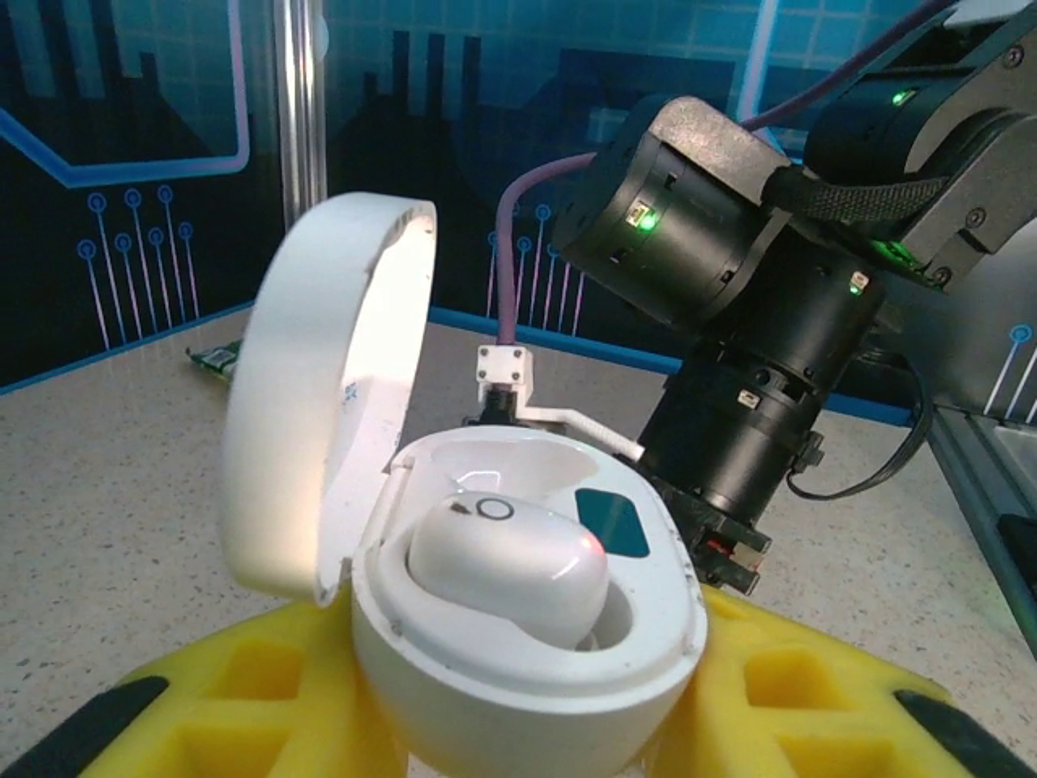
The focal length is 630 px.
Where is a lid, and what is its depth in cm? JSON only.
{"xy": [326, 371], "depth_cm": 5.2}
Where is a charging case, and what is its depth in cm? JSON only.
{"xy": [459, 673], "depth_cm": 5.5}
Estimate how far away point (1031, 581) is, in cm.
38.4
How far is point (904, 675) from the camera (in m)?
0.06
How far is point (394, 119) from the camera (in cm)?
72.8
